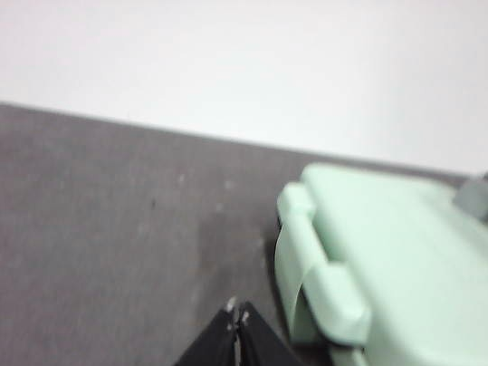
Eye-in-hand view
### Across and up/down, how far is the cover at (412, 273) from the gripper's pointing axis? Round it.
The gripper should go 11 centimetres to the right and 6 centimetres down.

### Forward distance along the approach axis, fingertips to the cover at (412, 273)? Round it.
Estimated 13 centimetres.

